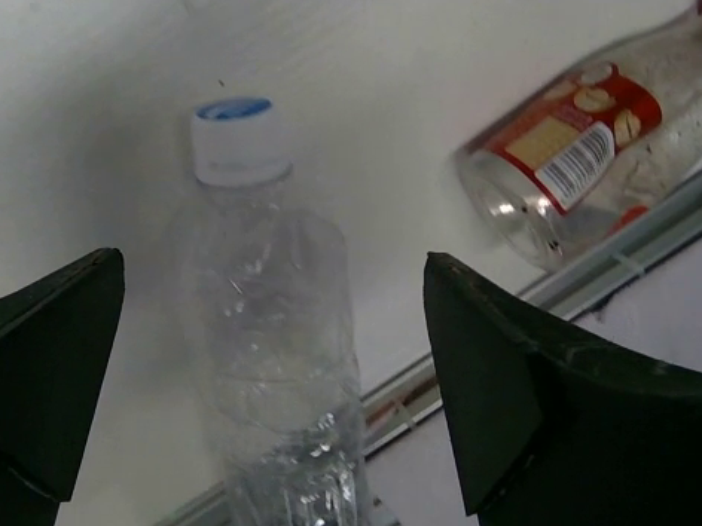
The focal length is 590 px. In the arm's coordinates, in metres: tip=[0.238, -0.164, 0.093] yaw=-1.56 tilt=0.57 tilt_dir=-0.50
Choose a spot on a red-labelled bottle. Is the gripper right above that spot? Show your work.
Red-labelled bottle: at (616, 134)
Where the gripper would land: (217, 167)
Error right in the image ~ 0.140 m
Error up in the image ~ 0.012 m
Image right, in the arm's axes = (cos(yaw), sin(yaw)) = (cos(-1.56), sin(-1.56)) = (0.011, -1.000)
Image up, in the arm's axes = (-sin(yaw), cos(yaw)) = (1.000, 0.011)
Move = error right * image right + error up * image up = 0.140 * (0.011, -1.000) + 0.012 * (1.000, 0.011) = (0.014, -0.140) m
Target = tip + move = (0.238, -0.164) + (0.014, -0.140) = (0.252, -0.304) m
Distance to move = sqrt(0.014**2 + (-0.140)**2) = 0.141 m
Lined up (within 0.02 m)? 0.141 >= 0.02, so no
